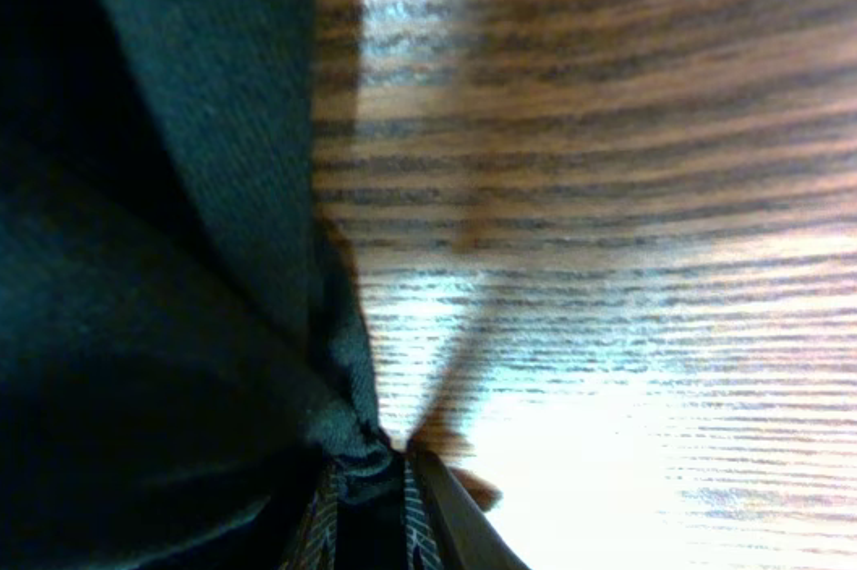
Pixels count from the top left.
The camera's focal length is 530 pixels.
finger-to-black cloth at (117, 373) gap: 47 mm.
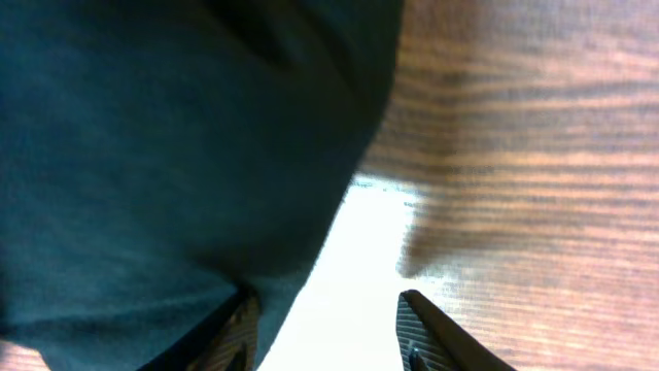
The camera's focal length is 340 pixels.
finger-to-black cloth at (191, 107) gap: 64 mm.
